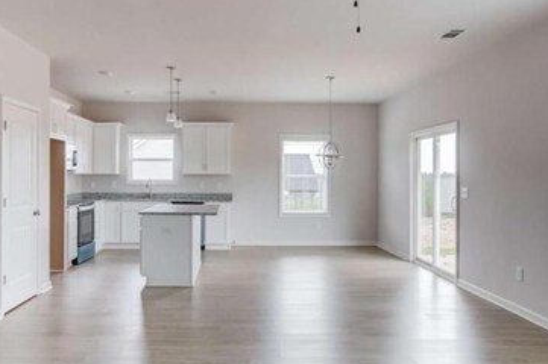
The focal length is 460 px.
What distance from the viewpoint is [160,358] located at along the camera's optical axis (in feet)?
11.2

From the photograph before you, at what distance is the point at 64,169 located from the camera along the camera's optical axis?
623 cm

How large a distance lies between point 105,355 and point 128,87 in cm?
476

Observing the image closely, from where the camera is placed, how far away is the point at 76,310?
456 centimetres

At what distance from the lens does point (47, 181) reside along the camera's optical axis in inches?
204

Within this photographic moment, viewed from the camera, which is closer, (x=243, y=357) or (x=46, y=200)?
(x=243, y=357)

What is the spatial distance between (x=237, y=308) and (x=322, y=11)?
298cm

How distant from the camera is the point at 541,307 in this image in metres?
4.47

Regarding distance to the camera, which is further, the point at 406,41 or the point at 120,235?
the point at 120,235

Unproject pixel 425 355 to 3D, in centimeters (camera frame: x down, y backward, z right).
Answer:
(131, -363, 113)

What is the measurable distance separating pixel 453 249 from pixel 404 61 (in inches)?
104

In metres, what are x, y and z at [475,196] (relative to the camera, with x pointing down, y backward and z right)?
(0.16, -5.58, 2.32)

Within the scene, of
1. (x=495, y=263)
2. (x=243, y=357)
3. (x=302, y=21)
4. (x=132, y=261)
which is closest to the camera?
(x=243, y=357)

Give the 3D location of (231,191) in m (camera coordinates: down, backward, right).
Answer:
(0.19, -8.88, -0.85)

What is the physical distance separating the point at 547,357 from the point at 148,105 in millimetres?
7273

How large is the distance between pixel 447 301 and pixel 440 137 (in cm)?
244

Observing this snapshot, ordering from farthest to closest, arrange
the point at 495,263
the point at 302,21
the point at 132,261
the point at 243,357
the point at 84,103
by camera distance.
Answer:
the point at 84,103, the point at 132,261, the point at 495,263, the point at 302,21, the point at 243,357

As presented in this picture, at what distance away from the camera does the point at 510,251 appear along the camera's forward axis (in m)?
4.92

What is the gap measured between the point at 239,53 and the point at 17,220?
2987 mm

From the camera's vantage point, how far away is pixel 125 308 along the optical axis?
4.66m

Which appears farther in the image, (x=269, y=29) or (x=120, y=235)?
(x=120, y=235)

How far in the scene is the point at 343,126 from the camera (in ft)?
29.8

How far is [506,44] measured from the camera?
16.2 feet
